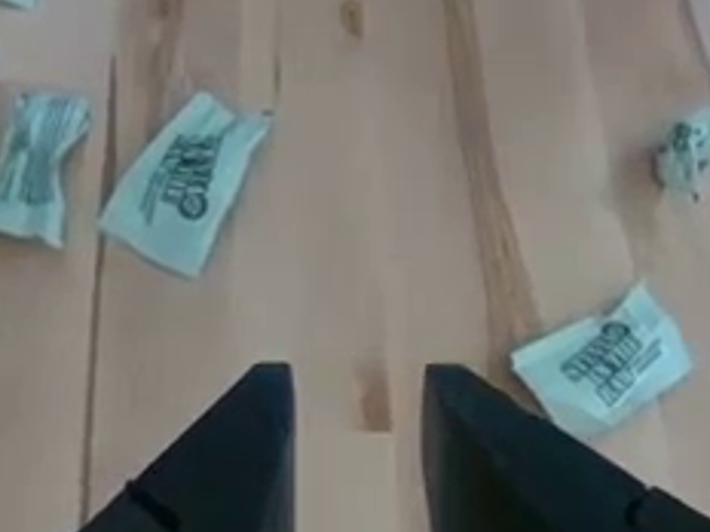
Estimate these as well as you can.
What depth would a depth sensor at the camera report for the spot at 218,307, in cm? 29.4 cm
Next, the distance between the spot at 191,108 and the spot at 218,307. Report lengths in cm. 6.9 cm
How much further away from here is the spot at 191,108 than the spot at 71,423, in cm? 5.2 cm
Is the spot at 56,509 in front of the spot at 267,249, as seen from the camera? Answer yes or no. yes
Pick the farther one: the spot at 592,319 or the spot at 1,331. the spot at 592,319
